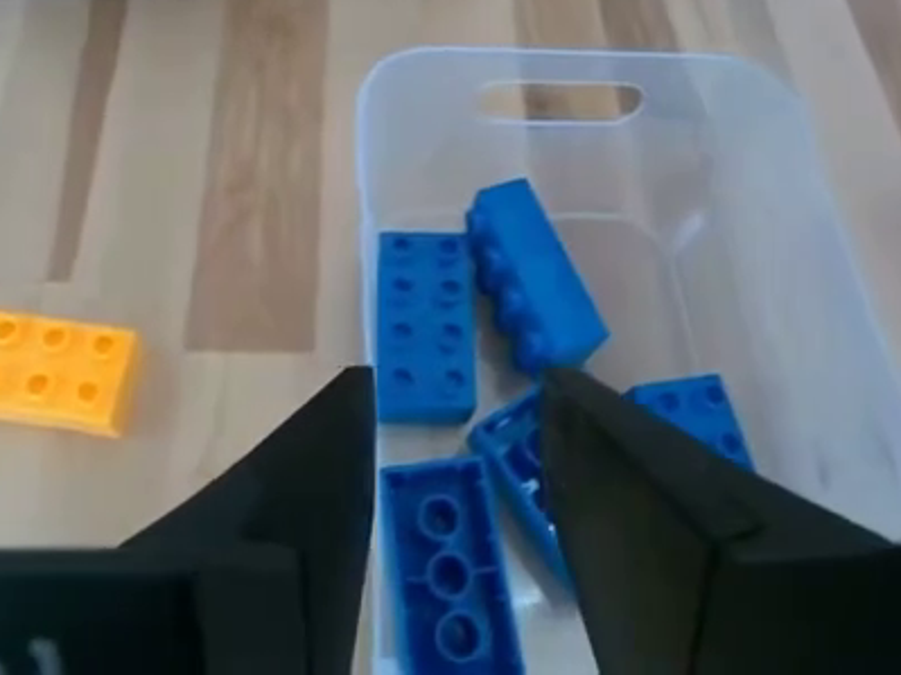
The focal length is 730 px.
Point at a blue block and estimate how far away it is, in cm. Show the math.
Location: (445, 551)
Edge pixels: (391, 578), (501, 563)
Size in pixels = √((501 - 391)² + (578 - 563)²) = 111 px
Real size ≈ 3.2 cm
Depth = focal length × real size / size in pixels = 730 × 3.2 / 111 = 21.0 cm
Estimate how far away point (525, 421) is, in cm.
23.1
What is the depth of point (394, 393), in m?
0.228
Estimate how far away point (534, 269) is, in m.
0.241
